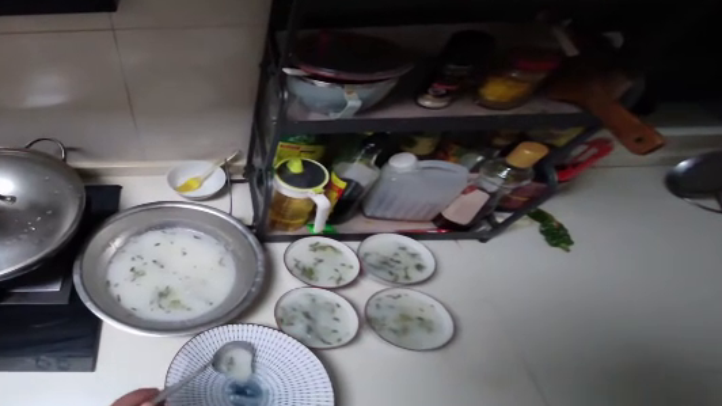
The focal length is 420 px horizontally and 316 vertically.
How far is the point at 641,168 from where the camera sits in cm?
115.8

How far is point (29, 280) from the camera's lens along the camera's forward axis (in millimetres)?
567

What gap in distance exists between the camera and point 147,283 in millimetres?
618

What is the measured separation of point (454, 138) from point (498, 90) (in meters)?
0.201

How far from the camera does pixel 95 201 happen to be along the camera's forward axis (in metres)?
0.706

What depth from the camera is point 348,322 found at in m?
0.657

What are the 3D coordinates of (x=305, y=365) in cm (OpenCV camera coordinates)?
(-6.9, 27.9, 56.7)

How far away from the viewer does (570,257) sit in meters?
0.924

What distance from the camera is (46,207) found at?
499mm

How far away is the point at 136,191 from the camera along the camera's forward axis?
0.731 m

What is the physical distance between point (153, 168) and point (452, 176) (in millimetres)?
514

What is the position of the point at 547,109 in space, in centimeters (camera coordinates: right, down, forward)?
(21.6, -15.9, 67.9)

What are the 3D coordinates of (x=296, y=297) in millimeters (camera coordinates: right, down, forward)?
(-92, 188, 654)

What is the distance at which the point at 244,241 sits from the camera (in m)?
0.666

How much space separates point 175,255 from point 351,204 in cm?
32.1

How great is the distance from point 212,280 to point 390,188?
13.71 inches
